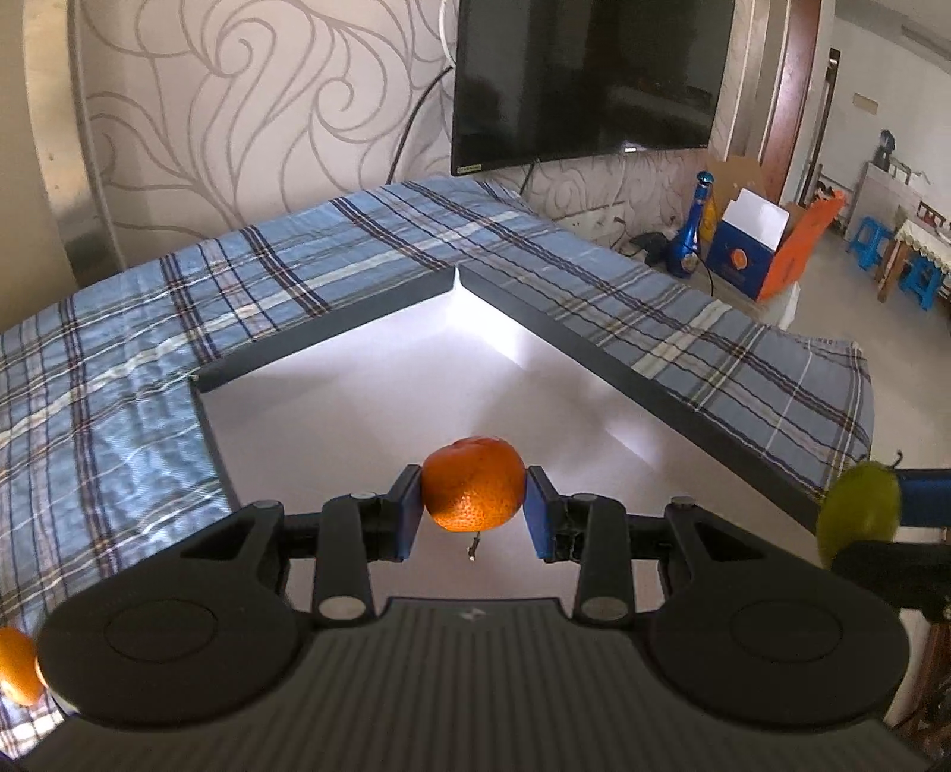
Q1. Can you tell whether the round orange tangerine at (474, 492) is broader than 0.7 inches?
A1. Yes.

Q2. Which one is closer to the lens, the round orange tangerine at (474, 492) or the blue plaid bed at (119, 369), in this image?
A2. The round orange tangerine.

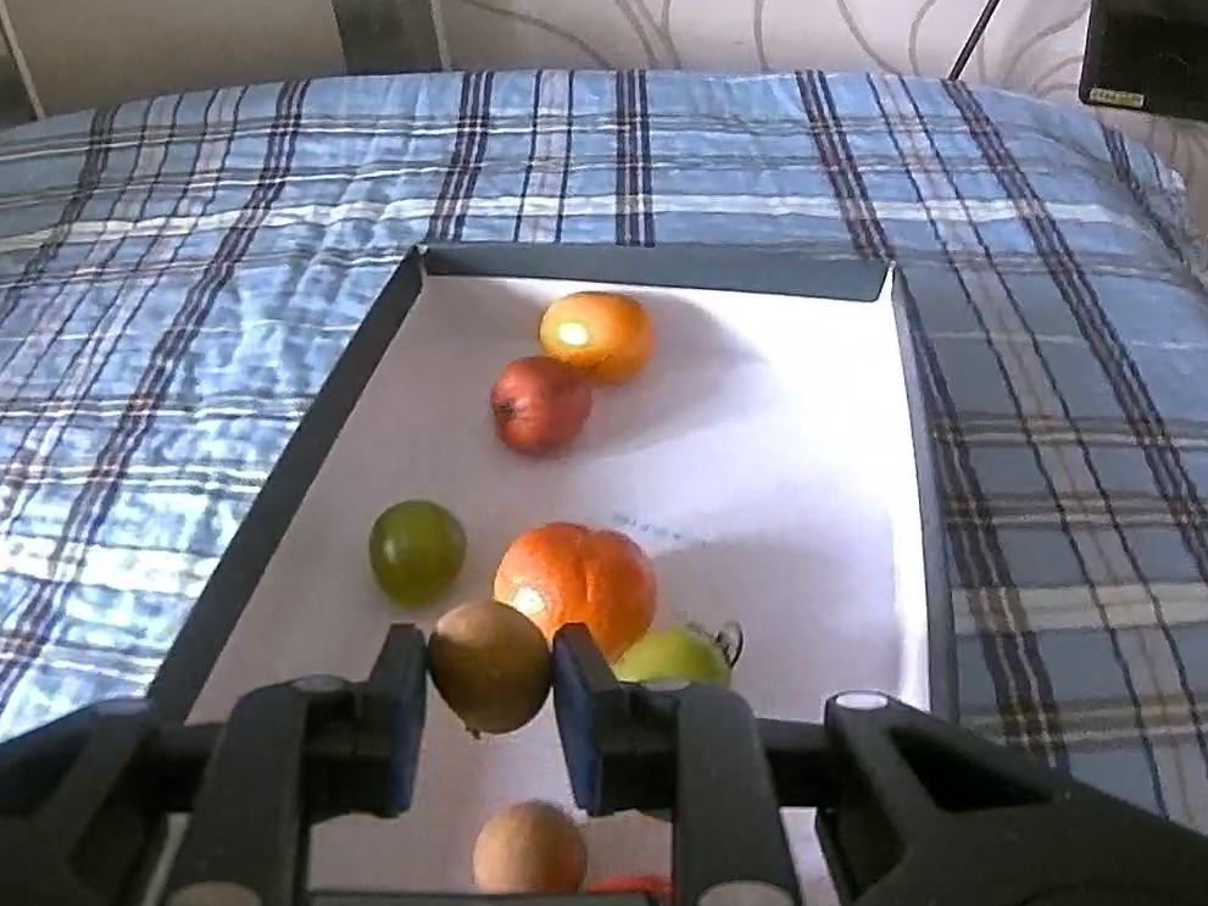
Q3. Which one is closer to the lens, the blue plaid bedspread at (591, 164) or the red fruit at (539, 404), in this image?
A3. The red fruit.

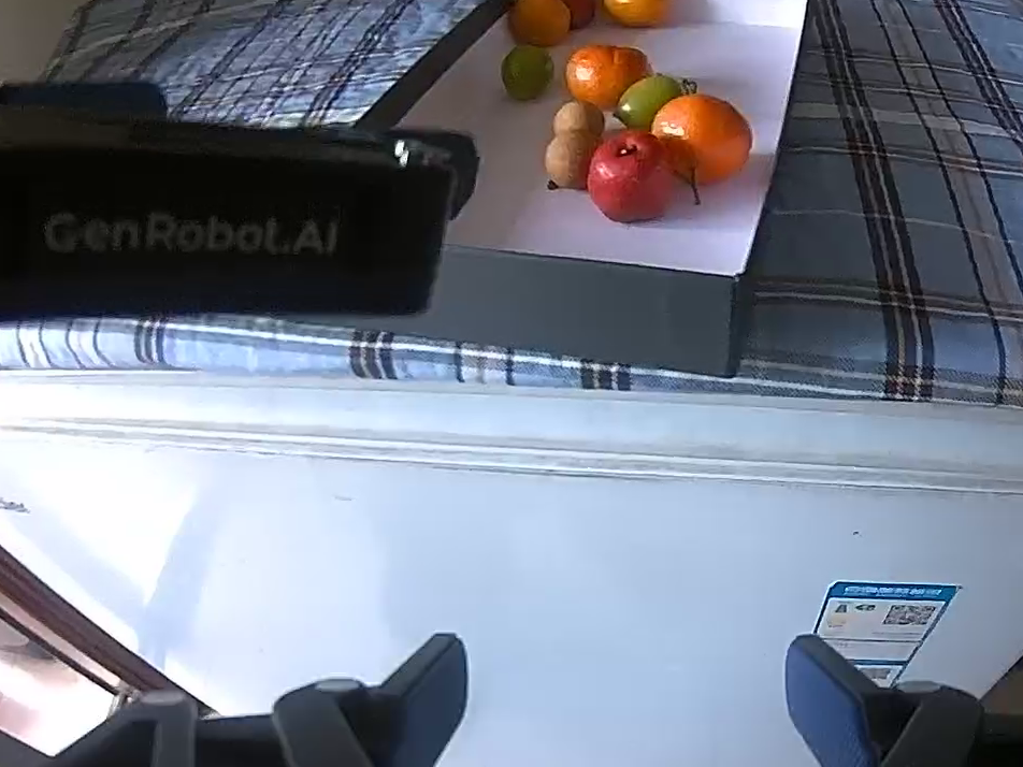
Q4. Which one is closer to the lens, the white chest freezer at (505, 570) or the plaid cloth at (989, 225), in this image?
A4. The plaid cloth.

